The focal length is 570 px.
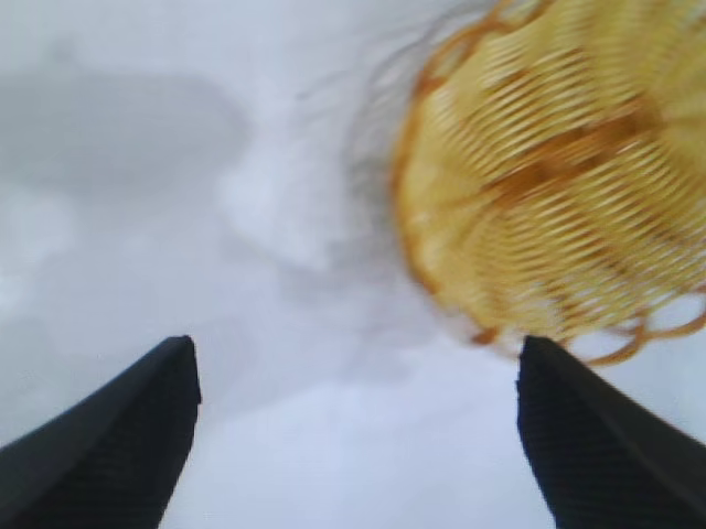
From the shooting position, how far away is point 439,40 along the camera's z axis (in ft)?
0.701

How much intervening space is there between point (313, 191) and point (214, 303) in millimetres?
59

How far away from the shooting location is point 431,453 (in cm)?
24.9

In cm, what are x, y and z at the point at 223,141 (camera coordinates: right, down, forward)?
(-5.1, -4.1, 21.4)

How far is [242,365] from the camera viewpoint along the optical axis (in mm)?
231

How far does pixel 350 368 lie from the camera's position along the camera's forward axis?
0.777 ft

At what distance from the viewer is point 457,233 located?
0.697 feet

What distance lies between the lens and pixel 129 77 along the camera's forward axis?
20.5 cm

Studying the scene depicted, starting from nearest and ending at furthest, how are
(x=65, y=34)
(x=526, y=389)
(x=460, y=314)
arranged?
1. (x=526, y=389)
2. (x=65, y=34)
3. (x=460, y=314)

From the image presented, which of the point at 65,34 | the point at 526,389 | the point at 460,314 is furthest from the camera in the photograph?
the point at 460,314

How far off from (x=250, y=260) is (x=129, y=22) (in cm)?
9.5

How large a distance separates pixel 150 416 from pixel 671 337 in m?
0.228

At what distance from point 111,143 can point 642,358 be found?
233 mm

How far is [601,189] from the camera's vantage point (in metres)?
0.215

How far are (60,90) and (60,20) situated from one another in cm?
2.4

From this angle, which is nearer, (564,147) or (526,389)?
(526,389)

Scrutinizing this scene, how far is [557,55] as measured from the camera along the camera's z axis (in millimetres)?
201

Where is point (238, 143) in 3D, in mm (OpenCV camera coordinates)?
(-46, -40, 214)

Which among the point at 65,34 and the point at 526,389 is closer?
the point at 526,389

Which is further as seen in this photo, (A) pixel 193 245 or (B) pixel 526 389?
(A) pixel 193 245

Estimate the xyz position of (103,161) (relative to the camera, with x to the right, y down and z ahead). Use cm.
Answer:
(-9.4, -3.2, 20.9)

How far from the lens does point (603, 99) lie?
206 millimetres

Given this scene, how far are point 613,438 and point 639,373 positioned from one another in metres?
0.184
